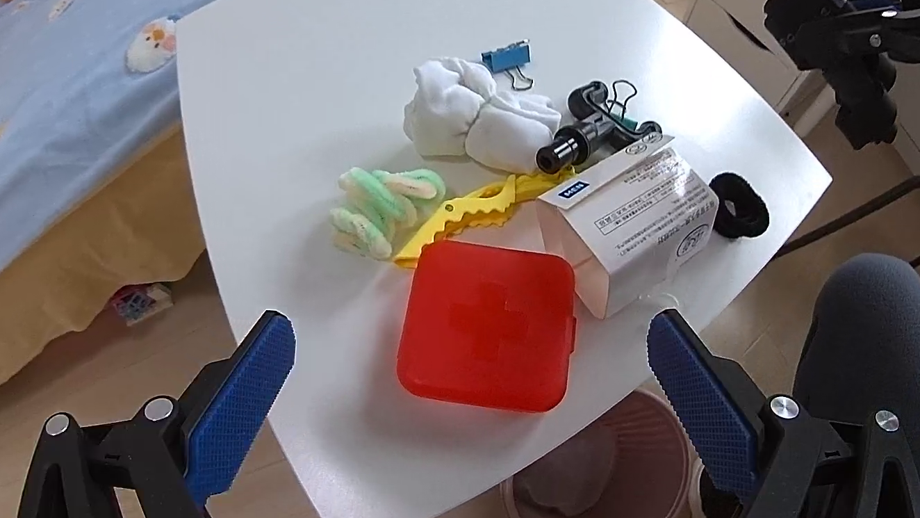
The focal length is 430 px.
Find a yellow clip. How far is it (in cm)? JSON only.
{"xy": [487, 206], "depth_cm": 18.4}
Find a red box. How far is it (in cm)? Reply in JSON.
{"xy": [487, 334], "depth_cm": 14.9}
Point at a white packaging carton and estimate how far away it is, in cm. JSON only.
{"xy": [634, 215], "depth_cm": 15.5}
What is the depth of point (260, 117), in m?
0.225
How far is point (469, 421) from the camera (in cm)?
15.3
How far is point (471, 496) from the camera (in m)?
0.137
